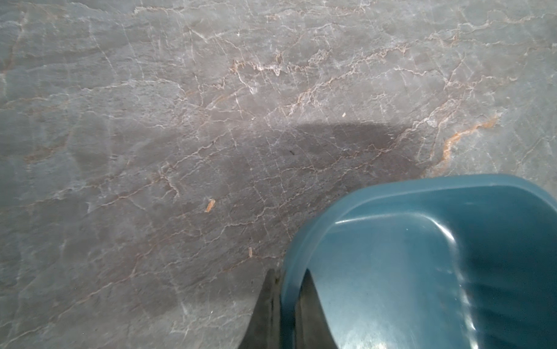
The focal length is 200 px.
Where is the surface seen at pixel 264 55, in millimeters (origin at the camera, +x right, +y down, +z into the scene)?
(-11, -90, 163)

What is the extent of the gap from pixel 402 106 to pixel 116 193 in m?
0.227

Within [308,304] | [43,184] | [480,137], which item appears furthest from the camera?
[480,137]

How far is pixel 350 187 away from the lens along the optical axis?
156mm

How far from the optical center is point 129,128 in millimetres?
138

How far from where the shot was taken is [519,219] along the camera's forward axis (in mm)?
115

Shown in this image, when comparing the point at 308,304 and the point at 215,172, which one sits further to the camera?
the point at 215,172

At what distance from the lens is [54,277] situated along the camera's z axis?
0.120 m

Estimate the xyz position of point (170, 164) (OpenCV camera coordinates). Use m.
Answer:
(-0.072, -0.006, 0.139)

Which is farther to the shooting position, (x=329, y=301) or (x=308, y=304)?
(x=329, y=301)

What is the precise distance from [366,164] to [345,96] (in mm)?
57

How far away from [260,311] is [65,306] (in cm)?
12.3

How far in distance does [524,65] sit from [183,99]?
1.159 ft

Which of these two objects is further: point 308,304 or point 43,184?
point 43,184

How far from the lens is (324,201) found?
5.94 inches

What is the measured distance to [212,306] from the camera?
0.130m

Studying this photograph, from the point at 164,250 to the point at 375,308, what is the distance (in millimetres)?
146

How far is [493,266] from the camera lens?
0.442ft

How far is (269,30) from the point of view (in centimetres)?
16.7

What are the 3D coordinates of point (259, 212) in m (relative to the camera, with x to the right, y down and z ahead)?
(-0.013, 0.024, 0.143)

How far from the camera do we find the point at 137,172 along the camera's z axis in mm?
135

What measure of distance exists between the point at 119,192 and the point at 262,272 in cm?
10.2

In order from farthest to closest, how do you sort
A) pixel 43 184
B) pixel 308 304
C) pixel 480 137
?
pixel 480 137 → pixel 43 184 → pixel 308 304
